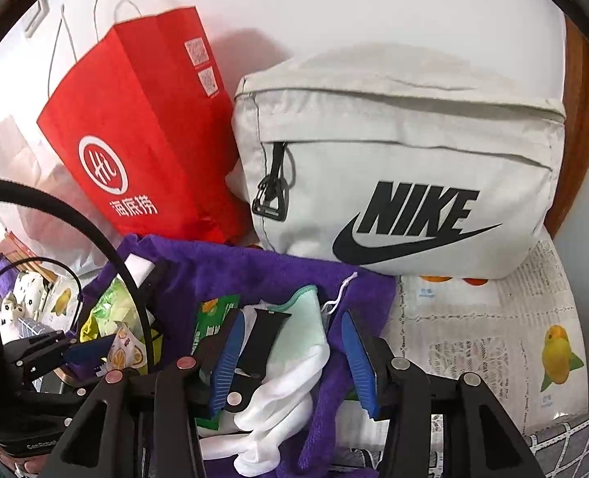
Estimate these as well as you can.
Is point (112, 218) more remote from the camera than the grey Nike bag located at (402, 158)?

yes

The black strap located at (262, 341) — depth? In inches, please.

roughly 7.1 in

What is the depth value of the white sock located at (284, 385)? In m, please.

roughly 0.133 m

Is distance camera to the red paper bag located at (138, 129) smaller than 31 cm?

yes

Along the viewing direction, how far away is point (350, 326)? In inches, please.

roughly 4.3 in

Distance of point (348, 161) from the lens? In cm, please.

roughly 16.9 cm

